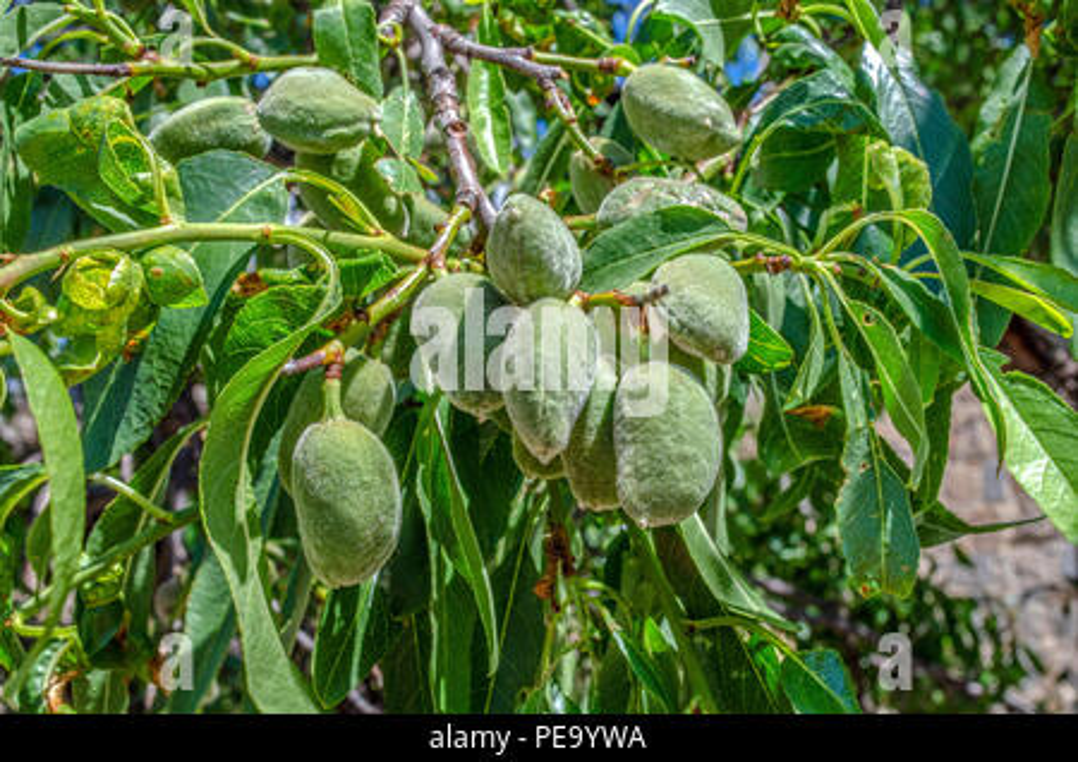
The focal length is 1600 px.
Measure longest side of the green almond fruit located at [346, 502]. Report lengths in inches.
1.4 in.

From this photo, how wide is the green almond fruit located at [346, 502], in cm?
2.3 cm, roughly.

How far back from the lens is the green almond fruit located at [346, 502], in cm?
Looks like 35.5 cm.

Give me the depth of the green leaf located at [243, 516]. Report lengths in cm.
Close to 36.0 cm.

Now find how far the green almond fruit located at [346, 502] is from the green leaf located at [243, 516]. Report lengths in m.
About 0.024 m, straight-line.

